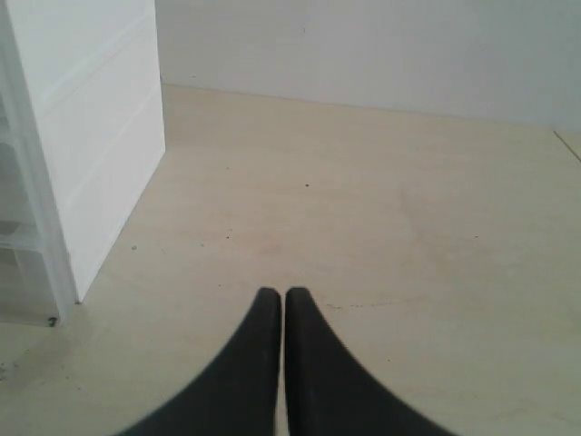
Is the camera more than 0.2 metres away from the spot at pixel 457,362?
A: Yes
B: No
A
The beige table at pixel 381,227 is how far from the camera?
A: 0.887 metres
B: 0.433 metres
B
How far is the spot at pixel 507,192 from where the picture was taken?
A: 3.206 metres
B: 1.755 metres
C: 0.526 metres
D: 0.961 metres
C
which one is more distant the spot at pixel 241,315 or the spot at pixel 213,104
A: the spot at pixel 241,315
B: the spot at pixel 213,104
B
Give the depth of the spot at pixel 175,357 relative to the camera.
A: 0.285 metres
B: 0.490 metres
A
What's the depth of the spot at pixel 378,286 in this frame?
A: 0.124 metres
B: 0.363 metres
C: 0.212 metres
B
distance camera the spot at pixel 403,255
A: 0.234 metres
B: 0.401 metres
B
